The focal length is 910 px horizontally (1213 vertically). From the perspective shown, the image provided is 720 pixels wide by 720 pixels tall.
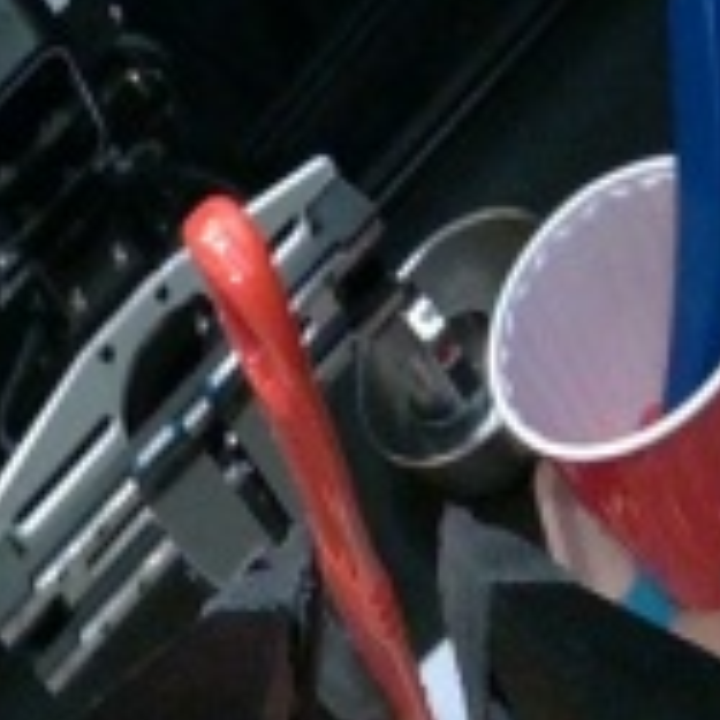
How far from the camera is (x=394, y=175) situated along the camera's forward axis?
617 millimetres

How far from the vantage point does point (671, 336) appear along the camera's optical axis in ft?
1.079

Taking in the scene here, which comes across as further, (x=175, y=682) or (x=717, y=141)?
(x=717, y=141)

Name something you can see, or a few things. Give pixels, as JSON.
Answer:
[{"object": "cup", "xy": [659, 360]}, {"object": "knife", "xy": [290, 440]}]

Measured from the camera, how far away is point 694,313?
0.312 metres

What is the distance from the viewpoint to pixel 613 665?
3.59 inches

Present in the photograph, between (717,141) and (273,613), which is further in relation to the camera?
(717,141)

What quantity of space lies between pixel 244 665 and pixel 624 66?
505mm

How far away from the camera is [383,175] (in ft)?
2.031

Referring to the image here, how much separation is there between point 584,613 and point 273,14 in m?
0.691

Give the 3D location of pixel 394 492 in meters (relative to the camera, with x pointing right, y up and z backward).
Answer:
(0.019, -0.056, -0.502)

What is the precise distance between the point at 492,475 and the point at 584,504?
11.0 cm

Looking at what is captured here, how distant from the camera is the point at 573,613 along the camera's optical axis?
0.103 meters

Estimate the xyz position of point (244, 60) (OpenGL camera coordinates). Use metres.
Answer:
(-0.095, 0.184, -0.758)

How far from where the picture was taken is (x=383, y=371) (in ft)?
1.595

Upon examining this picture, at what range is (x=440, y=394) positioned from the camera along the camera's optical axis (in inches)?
18.25

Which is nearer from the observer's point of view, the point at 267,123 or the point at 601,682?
the point at 601,682

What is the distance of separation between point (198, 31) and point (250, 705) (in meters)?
0.704
